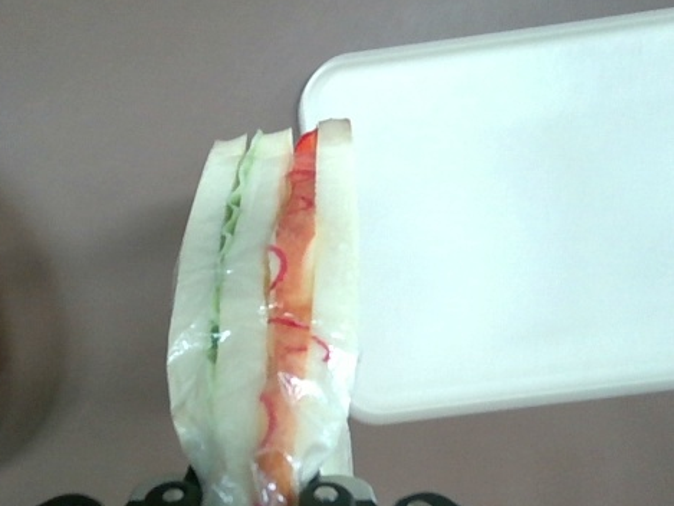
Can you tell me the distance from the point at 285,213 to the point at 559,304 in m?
0.326

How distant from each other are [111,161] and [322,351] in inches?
12.25

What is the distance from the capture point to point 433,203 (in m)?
0.399

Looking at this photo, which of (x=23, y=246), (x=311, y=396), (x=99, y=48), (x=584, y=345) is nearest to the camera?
(x=311, y=396)

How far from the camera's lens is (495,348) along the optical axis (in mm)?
425

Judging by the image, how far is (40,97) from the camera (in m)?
0.374

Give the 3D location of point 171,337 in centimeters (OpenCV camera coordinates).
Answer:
(-4.0, 2.0, 13.3)

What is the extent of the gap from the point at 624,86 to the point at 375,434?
307 mm

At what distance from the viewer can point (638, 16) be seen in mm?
380

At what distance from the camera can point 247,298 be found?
0.439ft

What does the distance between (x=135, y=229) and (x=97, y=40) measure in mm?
129

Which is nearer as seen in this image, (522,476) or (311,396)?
(311,396)

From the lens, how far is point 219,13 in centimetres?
36.9

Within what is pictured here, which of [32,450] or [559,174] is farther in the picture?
[32,450]

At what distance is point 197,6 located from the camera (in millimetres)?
367

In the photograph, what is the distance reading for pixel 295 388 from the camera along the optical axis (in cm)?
12.2

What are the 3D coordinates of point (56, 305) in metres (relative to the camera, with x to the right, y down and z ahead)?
(-0.211, 0.039, 0.405)

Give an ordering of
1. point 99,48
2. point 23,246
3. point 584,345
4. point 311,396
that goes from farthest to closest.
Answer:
point 584,345 → point 23,246 → point 99,48 → point 311,396

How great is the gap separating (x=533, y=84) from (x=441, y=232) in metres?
0.116

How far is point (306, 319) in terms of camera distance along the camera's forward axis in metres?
0.133

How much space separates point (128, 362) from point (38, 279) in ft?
0.300

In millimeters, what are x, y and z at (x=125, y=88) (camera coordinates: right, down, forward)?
(-145, -113, 376)
